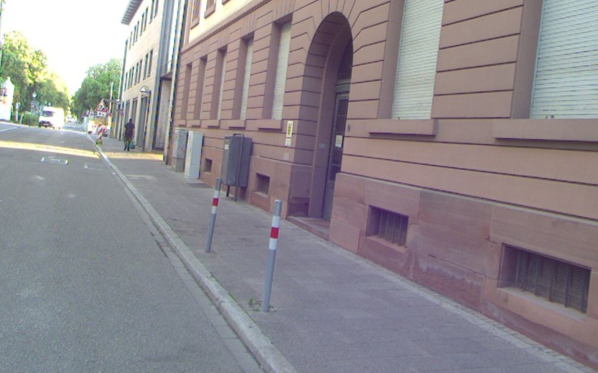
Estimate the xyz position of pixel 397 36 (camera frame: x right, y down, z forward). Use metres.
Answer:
(1.39, -2.05, 8.33)

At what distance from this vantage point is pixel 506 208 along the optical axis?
5820 millimetres

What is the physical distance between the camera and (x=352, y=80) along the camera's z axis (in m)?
10.7

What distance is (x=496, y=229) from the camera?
5.90 meters

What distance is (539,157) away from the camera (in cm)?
551

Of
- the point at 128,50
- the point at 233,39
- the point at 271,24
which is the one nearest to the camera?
the point at 271,24

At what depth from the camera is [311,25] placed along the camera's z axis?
36.2 ft

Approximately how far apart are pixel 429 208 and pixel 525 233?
5.11ft

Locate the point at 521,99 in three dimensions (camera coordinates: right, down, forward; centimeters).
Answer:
(220, -83, 589)

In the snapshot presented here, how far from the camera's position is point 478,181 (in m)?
6.28

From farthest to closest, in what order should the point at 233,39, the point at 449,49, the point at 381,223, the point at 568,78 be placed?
the point at 233,39 > the point at 381,223 > the point at 449,49 > the point at 568,78

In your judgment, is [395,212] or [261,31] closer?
[395,212]

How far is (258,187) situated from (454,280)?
743 centimetres

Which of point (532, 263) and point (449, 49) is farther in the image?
point (449, 49)

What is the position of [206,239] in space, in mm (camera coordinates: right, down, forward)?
(-1372, 752, 8737)

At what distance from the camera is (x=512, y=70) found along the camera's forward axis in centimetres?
591

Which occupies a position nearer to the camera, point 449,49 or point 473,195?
point 473,195

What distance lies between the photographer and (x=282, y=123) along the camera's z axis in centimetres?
1196

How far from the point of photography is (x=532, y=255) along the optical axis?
579cm

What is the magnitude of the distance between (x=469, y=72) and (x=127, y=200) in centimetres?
845

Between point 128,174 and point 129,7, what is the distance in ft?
117

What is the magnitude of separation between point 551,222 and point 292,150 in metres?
6.63

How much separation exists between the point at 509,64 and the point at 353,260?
10.9 ft
